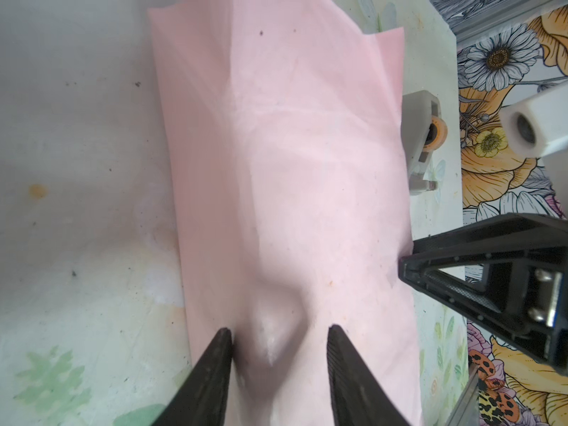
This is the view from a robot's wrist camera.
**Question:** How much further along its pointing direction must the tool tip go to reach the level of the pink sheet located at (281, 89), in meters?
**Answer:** 0.034 meters

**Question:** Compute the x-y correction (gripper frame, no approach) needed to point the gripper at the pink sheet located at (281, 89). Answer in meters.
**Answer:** right: 0.001 meters, then up: 0.084 meters

